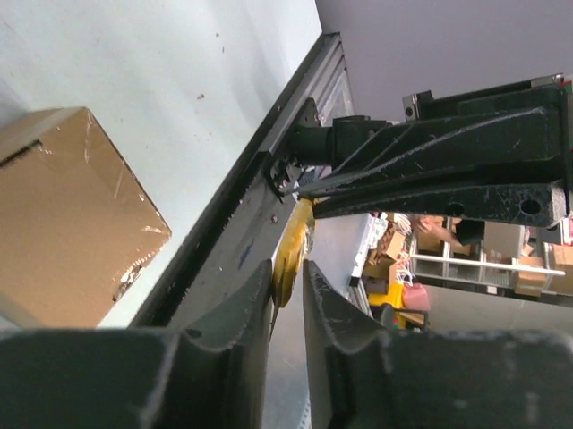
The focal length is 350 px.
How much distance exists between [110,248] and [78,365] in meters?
0.221

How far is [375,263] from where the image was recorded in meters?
3.941

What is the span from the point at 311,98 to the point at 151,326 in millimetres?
444

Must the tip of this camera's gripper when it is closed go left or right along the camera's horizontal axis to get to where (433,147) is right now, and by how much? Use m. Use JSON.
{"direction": "right", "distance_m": 0.074}

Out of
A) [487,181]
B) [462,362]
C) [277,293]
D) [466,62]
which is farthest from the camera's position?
[466,62]

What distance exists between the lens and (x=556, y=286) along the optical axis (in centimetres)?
369.5

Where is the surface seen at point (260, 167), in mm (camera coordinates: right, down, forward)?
(-40, -70, 493)

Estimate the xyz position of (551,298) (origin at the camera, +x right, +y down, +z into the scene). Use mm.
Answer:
(2813, 879, 3724)

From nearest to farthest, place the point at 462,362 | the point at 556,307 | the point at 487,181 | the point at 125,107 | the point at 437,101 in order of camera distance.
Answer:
the point at 462,362 → the point at 487,181 → the point at 437,101 → the point at 125,107 → the point at 556,307

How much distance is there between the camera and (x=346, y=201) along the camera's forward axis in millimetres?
196

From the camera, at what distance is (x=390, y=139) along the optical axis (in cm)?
21.3

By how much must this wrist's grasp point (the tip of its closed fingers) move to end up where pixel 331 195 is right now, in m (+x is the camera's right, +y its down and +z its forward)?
(0.025, -0.030, 0.047)

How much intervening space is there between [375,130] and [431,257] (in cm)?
419.6

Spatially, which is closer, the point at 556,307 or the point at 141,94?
the point at 141,94

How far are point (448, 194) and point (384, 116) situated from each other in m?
0.709

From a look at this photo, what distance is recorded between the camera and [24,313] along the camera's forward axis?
0.615 feet

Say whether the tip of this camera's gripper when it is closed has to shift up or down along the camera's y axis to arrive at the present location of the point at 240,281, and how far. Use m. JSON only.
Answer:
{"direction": "down", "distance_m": 0.067}

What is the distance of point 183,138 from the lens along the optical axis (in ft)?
1.190

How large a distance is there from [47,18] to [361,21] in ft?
1.949

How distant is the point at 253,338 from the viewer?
0.231 ft

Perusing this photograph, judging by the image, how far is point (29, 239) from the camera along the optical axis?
0.186 m

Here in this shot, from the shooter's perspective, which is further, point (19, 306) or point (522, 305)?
point (522, 305)

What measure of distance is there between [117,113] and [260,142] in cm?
23.3

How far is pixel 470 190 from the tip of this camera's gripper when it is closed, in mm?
99

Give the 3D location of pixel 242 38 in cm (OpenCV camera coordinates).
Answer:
(-6.0, -22.6, 43.9)

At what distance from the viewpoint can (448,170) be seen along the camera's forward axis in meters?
0.174

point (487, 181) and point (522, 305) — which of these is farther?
point (522, 305)
